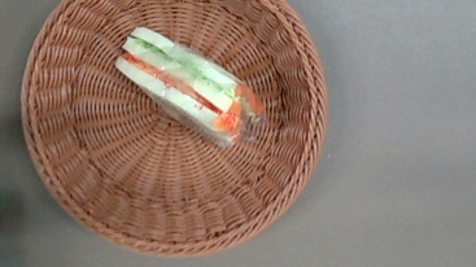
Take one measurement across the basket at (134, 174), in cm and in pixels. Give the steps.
Actual size ≈ 29.3 cm
Edges: (24, 117), (325, 92)
Apparent size = √((325 − 24)² + (117 − 92)²) = 302 px
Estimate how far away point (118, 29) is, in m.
0.511
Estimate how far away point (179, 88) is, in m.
0.432
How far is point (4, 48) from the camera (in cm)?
53.3
